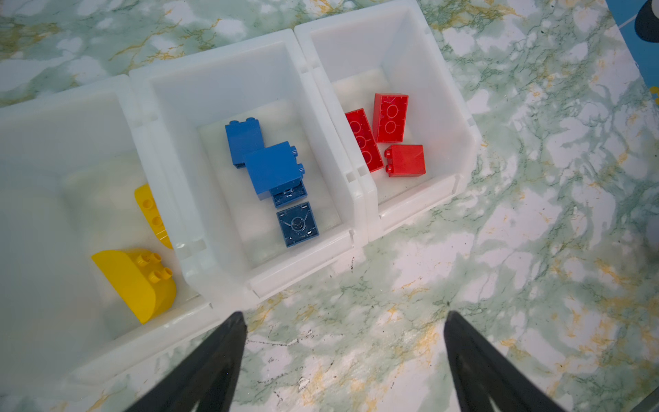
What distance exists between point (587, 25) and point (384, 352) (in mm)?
552

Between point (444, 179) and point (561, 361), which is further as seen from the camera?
point (561, 361)

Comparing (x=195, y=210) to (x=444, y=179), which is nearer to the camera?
(x=195, y=210)

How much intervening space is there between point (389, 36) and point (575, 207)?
321 millimetres

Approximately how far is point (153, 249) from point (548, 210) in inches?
17.77

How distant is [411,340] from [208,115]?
297 millimetres

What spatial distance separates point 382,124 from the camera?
256 millimetres

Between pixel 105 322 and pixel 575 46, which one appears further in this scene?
pixel 575 46

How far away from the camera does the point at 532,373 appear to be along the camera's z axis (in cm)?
26.2

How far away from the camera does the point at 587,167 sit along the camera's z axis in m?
0.323

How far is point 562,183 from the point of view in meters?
0.311

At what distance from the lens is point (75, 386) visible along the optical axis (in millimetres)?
156

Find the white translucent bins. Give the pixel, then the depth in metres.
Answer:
(356,199), 0.175 metres

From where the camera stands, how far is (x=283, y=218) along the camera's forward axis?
216mm

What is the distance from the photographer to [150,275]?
0.184m

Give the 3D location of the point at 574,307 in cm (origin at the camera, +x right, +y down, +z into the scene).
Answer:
(28.5, 13.5, 28.5)

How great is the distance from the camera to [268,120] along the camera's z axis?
0.248 meters

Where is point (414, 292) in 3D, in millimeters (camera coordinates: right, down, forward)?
(78, 103, 252)
